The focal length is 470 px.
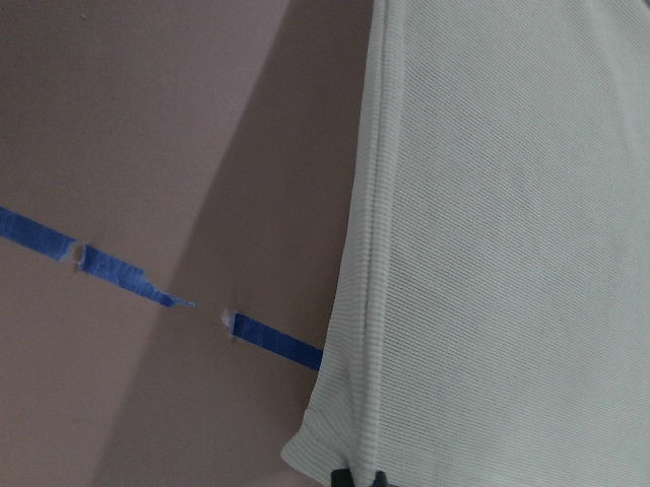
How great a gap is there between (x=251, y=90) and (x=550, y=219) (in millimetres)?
199

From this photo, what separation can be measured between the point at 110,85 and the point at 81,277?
77mm

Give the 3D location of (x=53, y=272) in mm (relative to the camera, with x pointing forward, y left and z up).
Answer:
(182, 105, -10)

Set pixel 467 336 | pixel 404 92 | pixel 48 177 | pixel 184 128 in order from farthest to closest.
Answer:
pixel 467 336
pixel 404 92
pixel 184 128
pixel 48 177

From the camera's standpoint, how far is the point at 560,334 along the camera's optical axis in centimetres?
29.8

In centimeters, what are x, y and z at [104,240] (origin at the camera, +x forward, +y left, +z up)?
(18.9, 8.9, 0.2)

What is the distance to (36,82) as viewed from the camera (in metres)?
0.177

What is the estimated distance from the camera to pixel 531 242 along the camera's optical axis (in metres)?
0.285

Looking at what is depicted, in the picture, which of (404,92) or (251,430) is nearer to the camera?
(251,430)

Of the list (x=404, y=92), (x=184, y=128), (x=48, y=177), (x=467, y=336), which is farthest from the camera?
(x=467, y=336)

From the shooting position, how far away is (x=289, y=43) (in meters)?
0.219

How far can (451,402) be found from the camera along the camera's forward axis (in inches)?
10.20

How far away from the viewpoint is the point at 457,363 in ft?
0.853

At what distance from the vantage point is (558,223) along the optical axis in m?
0.296

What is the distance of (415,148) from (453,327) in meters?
0.099

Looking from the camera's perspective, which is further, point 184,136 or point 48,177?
point 184,136

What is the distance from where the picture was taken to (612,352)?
324 mm

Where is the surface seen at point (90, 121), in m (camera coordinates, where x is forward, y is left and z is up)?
(0.185, 0.092, 0.049)

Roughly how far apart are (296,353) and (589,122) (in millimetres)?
241

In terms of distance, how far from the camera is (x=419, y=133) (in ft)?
0.810

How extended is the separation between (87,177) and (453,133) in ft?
0.593

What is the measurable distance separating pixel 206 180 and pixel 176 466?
0.407ft
